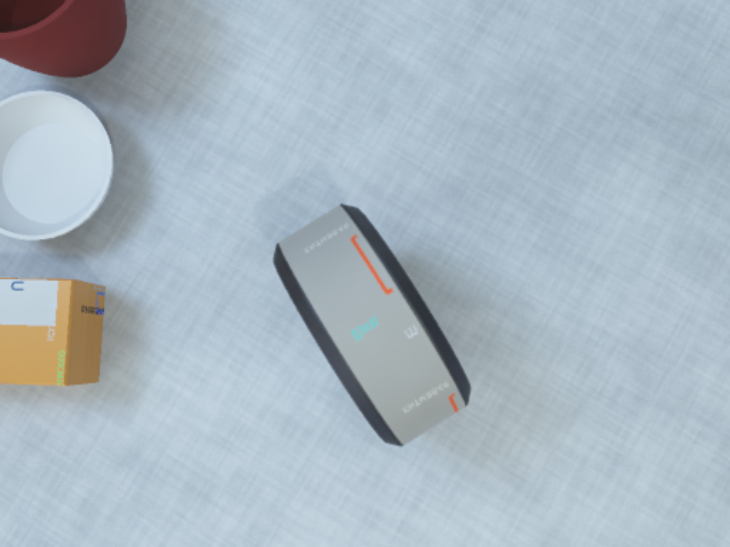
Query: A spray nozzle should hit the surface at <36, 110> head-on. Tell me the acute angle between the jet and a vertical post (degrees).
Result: approximately 59 degrees
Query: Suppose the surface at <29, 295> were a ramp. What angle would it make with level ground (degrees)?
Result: approximately 0 degrees
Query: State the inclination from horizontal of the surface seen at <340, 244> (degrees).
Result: approximately 37 degrees
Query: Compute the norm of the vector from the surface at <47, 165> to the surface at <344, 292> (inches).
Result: approximately 6.5 inches
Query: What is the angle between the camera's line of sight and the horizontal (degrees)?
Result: approximately 84 degrees
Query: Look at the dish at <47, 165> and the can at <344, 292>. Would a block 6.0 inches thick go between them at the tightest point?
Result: no
